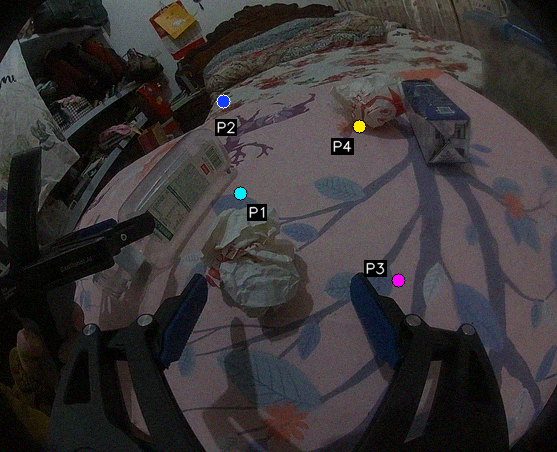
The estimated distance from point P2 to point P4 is 87.3 centimeters.
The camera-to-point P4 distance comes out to 22.5 centimeters.
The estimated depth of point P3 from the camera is 11.3 centimeters.
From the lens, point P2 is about 87.4 centimeters away.
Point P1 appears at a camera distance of 21.8 centimeters.
